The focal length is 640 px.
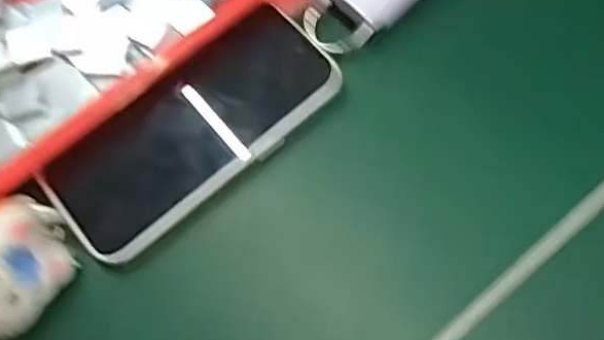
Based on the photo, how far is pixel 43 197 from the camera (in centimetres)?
31.9

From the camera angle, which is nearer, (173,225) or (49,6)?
(173,225)

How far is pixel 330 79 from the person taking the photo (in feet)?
1.052

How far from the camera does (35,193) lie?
1.041 feet

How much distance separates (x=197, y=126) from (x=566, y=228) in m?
0.185

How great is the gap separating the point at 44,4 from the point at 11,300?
0.552 ft

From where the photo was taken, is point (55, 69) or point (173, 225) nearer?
point (173, 225)

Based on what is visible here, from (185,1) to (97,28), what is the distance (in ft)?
0.165

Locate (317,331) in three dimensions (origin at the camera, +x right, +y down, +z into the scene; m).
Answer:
(0.008, 0.085, 0.339)

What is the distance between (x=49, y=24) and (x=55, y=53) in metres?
0.022

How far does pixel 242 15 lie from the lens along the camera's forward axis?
33.3 centimetres

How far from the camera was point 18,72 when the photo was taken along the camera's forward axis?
341mm

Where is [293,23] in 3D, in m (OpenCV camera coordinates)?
(-0.004, -0.077, 0.335)

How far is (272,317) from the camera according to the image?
1.096 feet

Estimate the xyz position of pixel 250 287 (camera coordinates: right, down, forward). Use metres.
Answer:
(-0.026, 0.060, 0.330)

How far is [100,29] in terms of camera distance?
34.7 centimetres

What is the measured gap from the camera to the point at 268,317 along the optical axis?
333 mm

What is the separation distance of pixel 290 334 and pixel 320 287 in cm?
2.8

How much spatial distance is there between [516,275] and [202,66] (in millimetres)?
183

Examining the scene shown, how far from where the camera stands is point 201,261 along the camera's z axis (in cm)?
32.0
